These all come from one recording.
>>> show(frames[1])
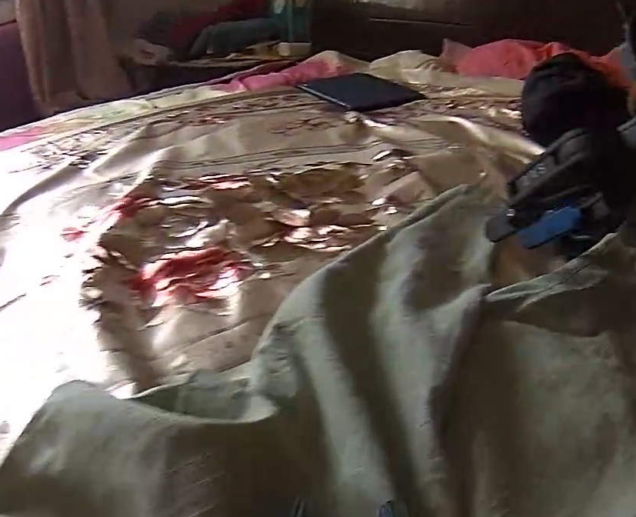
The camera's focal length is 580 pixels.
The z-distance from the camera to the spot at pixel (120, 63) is 203.8 cm.
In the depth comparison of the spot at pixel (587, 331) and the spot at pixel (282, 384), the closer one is the spot at pixel (282, 384).
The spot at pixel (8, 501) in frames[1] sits 19.9 cm from the camera.
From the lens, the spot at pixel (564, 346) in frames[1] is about 32.3 cm away.
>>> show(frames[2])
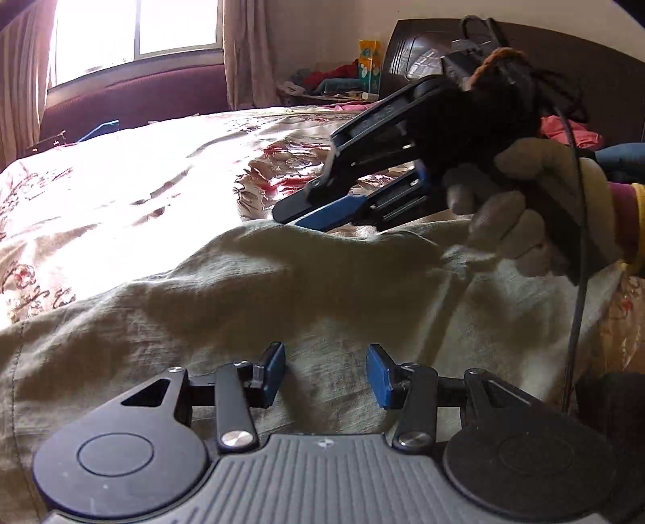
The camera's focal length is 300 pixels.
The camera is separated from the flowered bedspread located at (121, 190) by 35.4 cm.
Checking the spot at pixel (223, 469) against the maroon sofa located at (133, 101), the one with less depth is the spot at pixel (223, 469).
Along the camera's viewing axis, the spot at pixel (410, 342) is 17.8 cm out.
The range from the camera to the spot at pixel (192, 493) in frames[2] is 4.2 cm.
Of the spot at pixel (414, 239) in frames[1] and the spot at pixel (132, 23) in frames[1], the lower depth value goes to the spot at pixel (414, 239) in frames[1].
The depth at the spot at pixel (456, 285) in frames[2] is 21.1 cm.
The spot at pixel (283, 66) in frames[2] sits 179.2 cm from the camera.
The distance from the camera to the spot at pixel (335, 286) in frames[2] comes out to 19.4 cm.
